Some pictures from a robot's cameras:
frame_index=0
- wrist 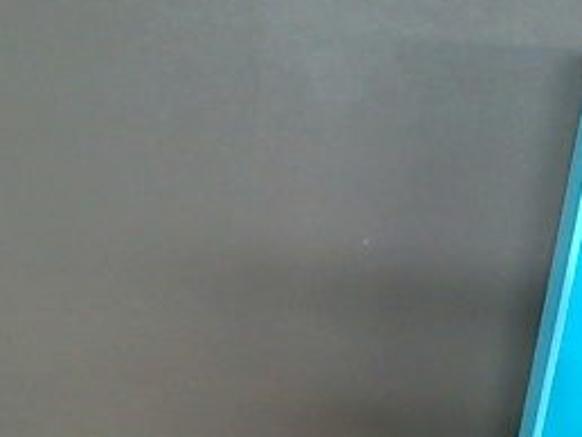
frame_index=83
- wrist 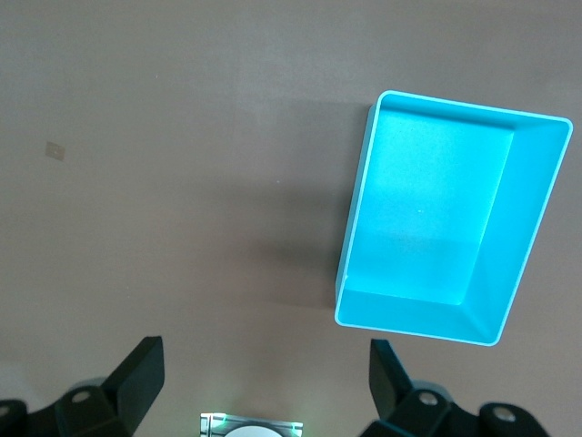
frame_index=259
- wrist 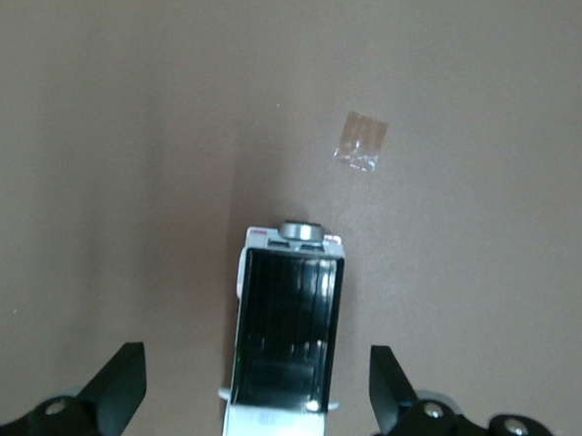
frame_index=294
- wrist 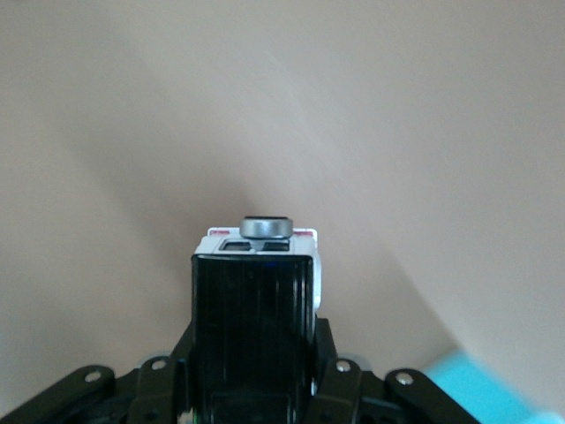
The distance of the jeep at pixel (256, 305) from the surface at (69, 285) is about 24.7 cm.
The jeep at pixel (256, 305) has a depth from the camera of 12.3 cm.
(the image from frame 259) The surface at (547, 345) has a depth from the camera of 22.1 cm.
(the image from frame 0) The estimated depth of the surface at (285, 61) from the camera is 55.0 cm.
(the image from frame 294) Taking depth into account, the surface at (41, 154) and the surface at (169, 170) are 10.4 cm apart.
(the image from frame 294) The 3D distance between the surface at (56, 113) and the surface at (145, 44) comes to 9.1 cm.
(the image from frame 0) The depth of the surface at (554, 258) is 53.4 cm.
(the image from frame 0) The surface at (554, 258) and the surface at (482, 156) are 7.8 cm apart.
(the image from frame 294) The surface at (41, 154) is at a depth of 27.7 cm.
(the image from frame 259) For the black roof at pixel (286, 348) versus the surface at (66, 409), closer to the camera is the surface at (66, 409).
